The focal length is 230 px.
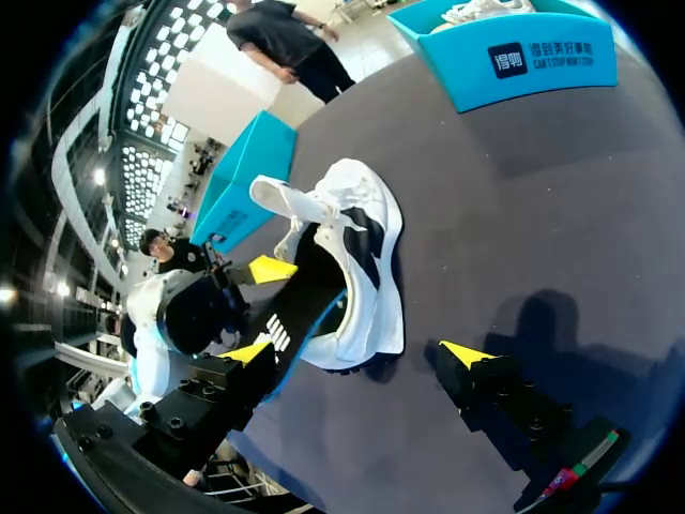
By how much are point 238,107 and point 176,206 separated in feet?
12.492

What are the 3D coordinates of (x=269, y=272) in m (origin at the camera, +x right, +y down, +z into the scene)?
(-0.081, 0.008, 0.196)

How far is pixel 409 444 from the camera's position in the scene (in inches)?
7.70

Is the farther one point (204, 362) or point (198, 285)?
point (198, 285)

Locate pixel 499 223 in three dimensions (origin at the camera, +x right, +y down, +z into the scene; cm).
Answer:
(15.3, -4.3, 20.7)

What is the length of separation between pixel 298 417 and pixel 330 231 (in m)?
0.315

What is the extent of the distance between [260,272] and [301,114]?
3.492 metres

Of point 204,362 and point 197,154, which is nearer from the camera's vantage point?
point 204,362

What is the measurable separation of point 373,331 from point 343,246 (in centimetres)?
8.7

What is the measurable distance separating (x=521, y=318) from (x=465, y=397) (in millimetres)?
153

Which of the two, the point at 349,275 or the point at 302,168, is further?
the point at 302,168

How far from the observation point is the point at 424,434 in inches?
7.53

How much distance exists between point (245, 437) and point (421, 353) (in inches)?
20.81

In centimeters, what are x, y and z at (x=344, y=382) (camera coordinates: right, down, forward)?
(-1.8, 16.1, 27.4)

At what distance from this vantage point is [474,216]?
22.6 centimetres

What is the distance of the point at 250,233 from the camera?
1.881 ft

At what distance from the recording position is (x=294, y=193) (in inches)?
7.37

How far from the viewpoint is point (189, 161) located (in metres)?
5.312

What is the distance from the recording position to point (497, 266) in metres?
0.199

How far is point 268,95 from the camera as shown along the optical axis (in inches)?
158.88

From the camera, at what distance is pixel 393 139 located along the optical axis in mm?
334

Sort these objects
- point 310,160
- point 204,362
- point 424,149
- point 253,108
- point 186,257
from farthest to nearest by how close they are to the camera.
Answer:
point 253,108 > point 186,257 > point 310,160 > point 424,149 > point 204,362

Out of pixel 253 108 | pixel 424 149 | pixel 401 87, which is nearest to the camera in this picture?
pixel 424 149
